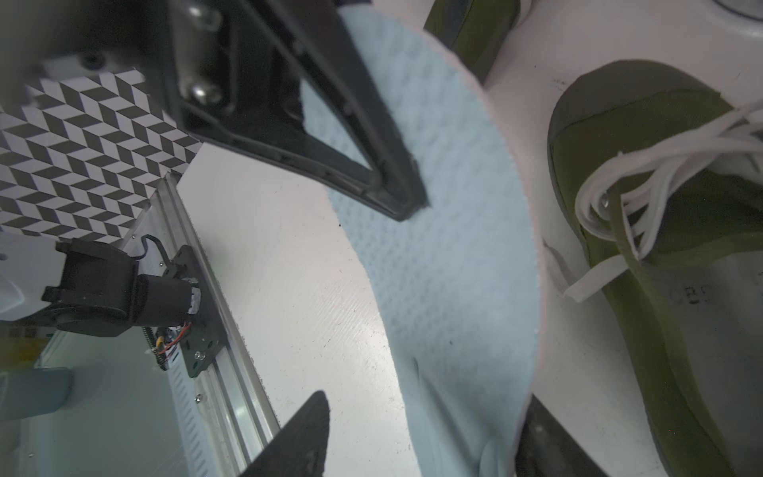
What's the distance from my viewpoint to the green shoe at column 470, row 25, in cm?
22.4cm

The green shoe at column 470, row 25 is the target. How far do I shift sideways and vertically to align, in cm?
right 5.9cm / up 14.1cm

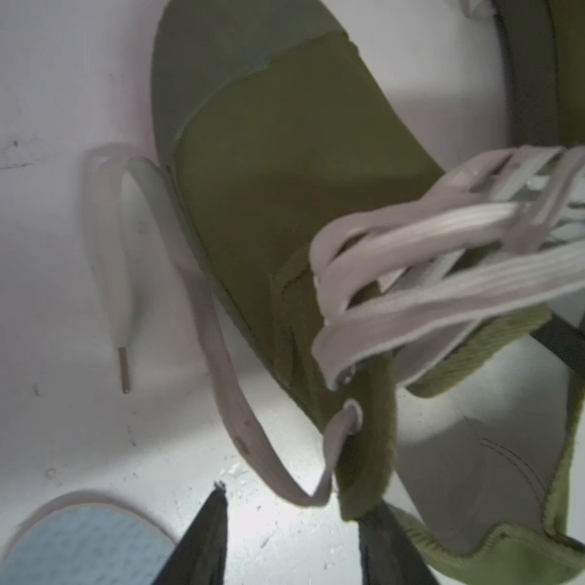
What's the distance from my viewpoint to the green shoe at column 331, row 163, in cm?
11.8cm

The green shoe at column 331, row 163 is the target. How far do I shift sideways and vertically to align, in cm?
right 2.2cm / up 7.8cm

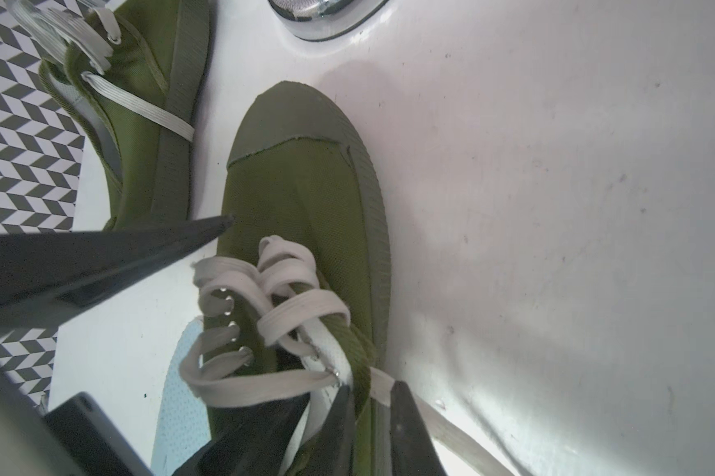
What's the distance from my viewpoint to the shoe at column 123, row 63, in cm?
23.9cm

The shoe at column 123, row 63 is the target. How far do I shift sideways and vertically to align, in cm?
left 19.9cm / up 10.7cm

